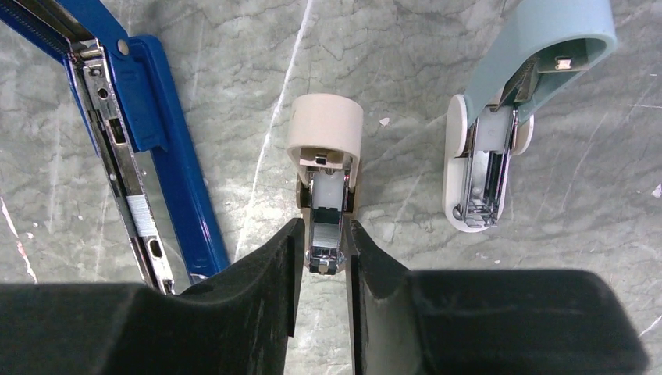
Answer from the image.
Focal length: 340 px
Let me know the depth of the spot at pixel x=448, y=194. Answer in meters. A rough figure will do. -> 0.16 meters
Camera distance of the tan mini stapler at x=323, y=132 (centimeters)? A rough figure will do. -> 9 centimeters
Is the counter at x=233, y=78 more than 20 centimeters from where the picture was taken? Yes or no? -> no
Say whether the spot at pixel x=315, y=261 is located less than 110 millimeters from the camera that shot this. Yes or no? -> no
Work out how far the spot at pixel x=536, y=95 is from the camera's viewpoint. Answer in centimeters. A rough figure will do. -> 12 centimeters
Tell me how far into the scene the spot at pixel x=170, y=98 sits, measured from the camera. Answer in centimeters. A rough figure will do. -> 16 centimeters
